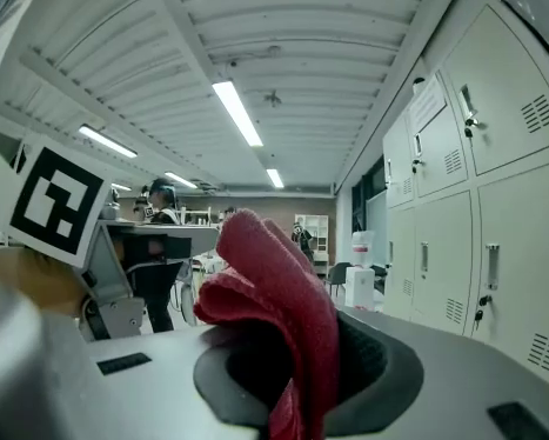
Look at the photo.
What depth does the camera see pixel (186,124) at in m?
2.60

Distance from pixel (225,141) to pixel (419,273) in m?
3.38

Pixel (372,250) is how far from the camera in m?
1.91

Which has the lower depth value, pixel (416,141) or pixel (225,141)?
pixel (416,141)

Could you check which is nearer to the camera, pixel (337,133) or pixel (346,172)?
pixel (337,133)

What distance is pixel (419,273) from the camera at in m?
0.52

